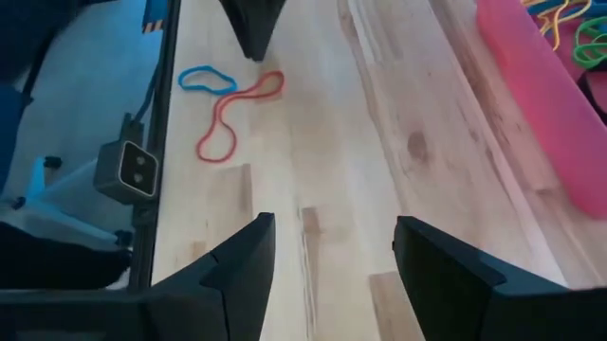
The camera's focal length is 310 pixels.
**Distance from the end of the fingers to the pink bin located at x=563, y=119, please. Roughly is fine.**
8 inches

